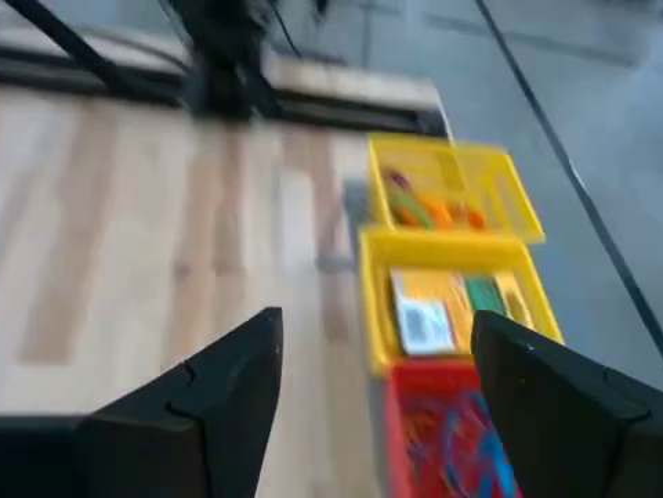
Point column 478, row 159 appears at a camera distance of 45 centimetres.
Between point column 638, row 141 and point column 293, row 104, the one closer to the camera is point column 293, row 104.
Judging by eye, point column 655, row 271 is 215 centimetres from the camera.
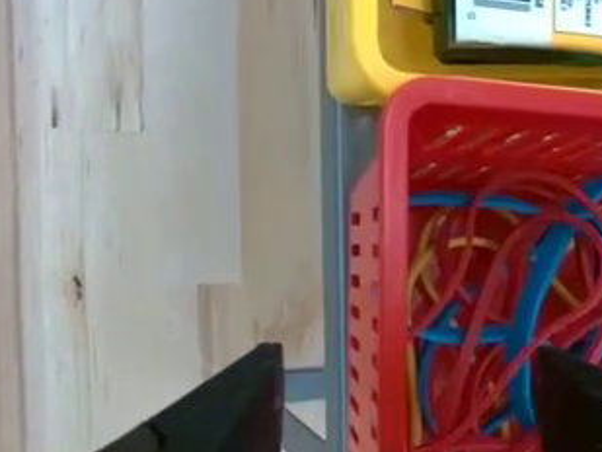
Point column 18, row 84 appears at a camera distance of 29 centimetres.
Between point column 548, row 415 and point column 174, row 363, the one closer to the camera is point column 548, row 415.
Judging by eye, point column 88, row 67 is 30 centimetres from the camera.
